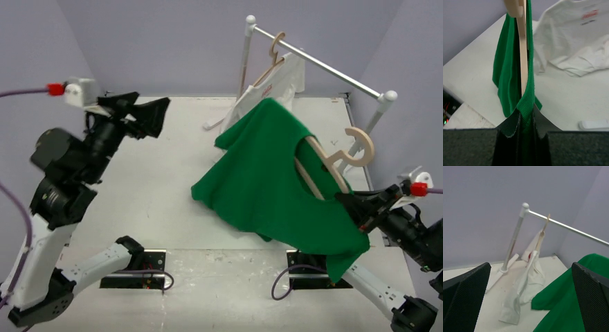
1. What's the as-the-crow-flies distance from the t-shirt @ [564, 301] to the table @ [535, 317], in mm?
356 millimeters.
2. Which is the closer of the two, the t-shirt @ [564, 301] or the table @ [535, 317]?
The t-shirt.
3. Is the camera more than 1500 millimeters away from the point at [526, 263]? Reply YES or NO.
NO.
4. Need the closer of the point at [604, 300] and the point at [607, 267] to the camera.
The point at [604, 300].
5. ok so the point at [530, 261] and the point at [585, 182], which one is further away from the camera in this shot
The point at [585, 182].
